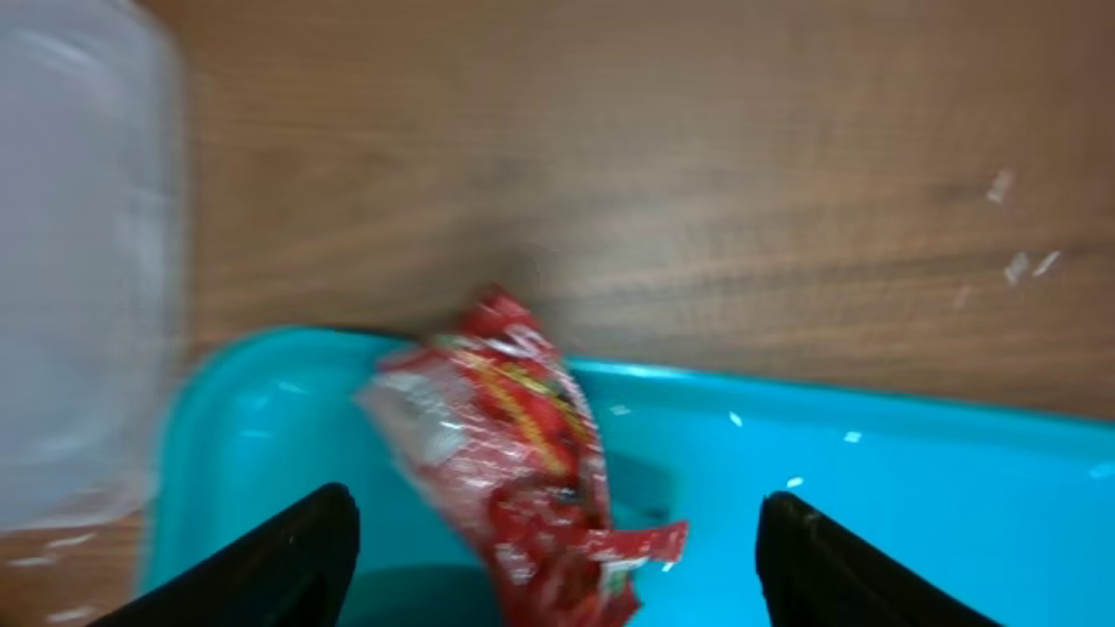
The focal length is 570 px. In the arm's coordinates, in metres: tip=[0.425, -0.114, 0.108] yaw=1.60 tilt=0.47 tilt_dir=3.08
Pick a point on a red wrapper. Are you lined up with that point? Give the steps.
Red wrapper: pixel (481, 417)
Going straight down, the gripper lands at: (543, 422)
Offset right in the image ≈ -0.020 m
Offset up in the image ≈ 0.002 m
Image right, in the arm's axes = (cos(yaw), sin(yaw)) = (cos(1.60), sin(1.60)) = (-0.029, 1.000)
Image up, in the arm's axes = (-sin(yaw), cos(yaw)) = (-1.000, -0.029)
Move = offset right × image right + offset up × image up = -0.020 × (-0.029, 1.000) + 0.002 × (-1.000, -0.029) = (-0.001, -0.020) m
New position = tip + move = (0.425, -0.114) + (-0.001, -0.020) = (0.424, -0.134) m
Length of the move = √((-0.001)² + (-0.020)²) = 0.02002 m
Lined up (within 0.02 m)? 0.02002 ≥ 0.02, so no
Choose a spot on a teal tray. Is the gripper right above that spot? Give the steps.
Teal tray: pixel (969, 486)
Going straight down, the gripper lands at: (543, 422)
Offset right in the image ≈ 0.165 m
Offset up in the image ≈ -0.028 m
Image right, in the arm's axes = (cos(yaw), sin(yaw)) = (cos(1.60), sin(1.60)) = (-0.029, 1.000)
Image up, in the arm's axes = (-sin(yaw), cos(yaw)) = (-1.000, -0.029)
Move = offset right × image right + offset up × image up = 0.165 × (-0.029, 1.000) + (-0.028) × (-1.000, -0.029) = (0.023, 0.166) m
New position = tip + move = (0.425, -0.114) + (0.023, 0.166) = (0.448, 0.052) m
Length of the move = √(0.023² + 0.166²) = 0.168 m
Lined up (within 0.02 m)? 0.168 ≥ 0.02, so no
